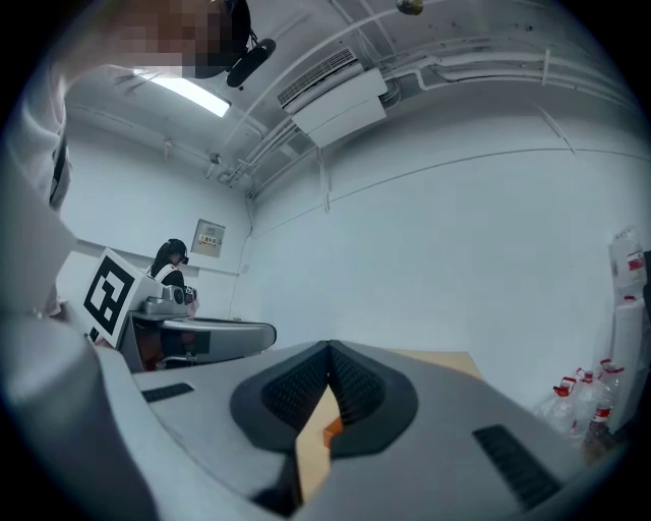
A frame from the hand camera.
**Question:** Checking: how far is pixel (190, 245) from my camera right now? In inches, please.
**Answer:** 71.5 in

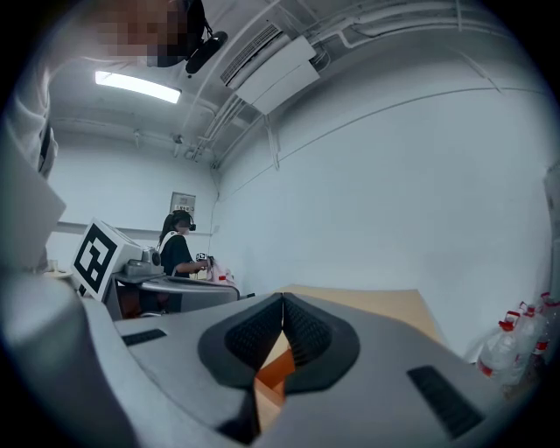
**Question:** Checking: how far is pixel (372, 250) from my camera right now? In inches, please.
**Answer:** 31.2 in

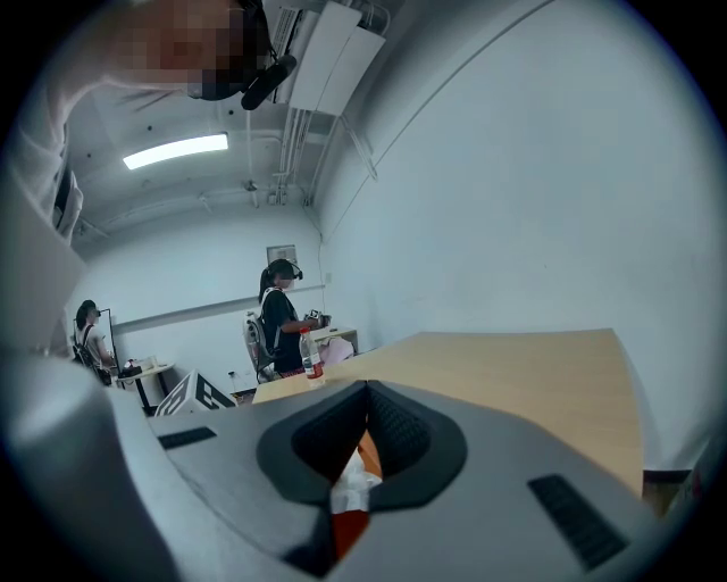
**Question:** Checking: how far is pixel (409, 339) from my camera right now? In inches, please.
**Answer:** 39.9 in

